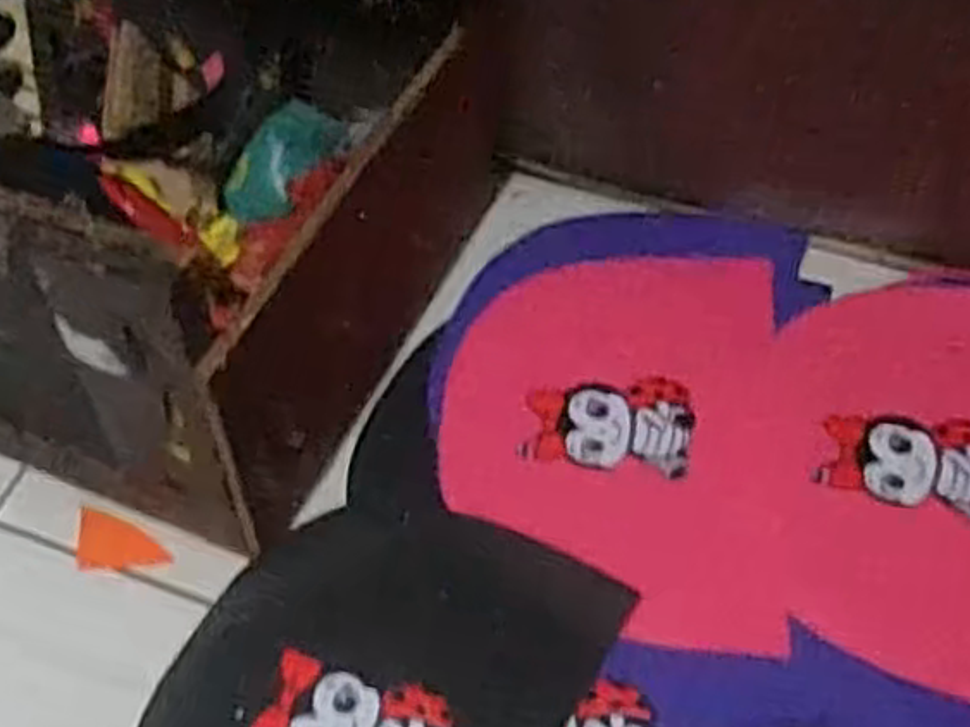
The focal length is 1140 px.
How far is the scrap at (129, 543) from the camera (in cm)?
69.0
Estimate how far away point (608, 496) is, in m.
0.704
